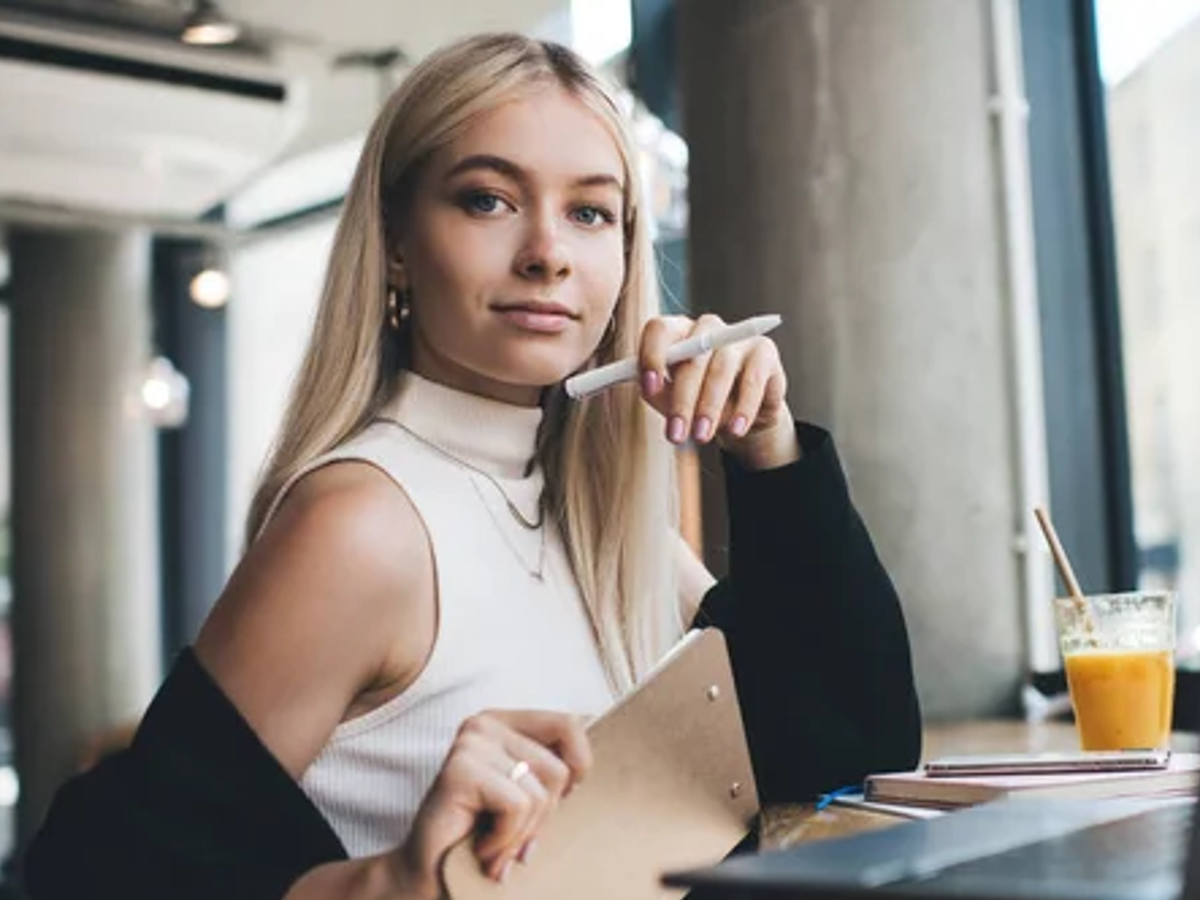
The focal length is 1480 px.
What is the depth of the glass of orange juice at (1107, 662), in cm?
139.7
